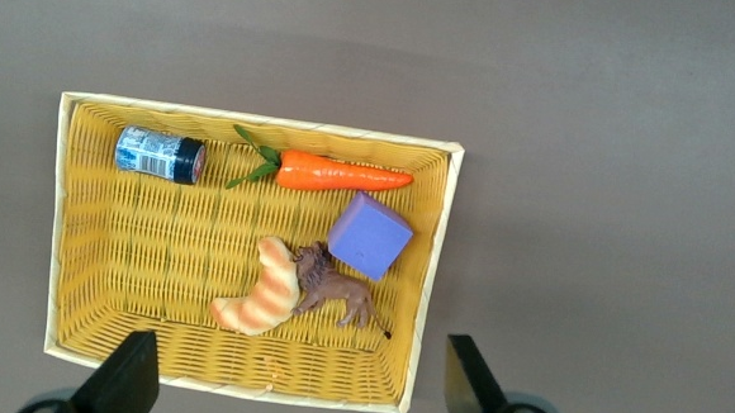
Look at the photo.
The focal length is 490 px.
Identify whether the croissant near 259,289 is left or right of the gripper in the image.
left
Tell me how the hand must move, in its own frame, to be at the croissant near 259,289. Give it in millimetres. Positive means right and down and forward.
[-72, 114, 355]
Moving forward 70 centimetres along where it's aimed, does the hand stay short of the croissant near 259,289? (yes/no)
no
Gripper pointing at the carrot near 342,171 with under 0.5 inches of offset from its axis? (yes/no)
no
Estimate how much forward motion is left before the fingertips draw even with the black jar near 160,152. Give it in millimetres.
328
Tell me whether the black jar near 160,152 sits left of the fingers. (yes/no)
yes
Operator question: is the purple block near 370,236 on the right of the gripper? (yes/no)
yes
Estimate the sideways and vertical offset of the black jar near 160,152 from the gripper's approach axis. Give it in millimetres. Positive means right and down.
[-163, -36]
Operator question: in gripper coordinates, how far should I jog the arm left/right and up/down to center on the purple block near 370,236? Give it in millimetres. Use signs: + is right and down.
[45, 45]
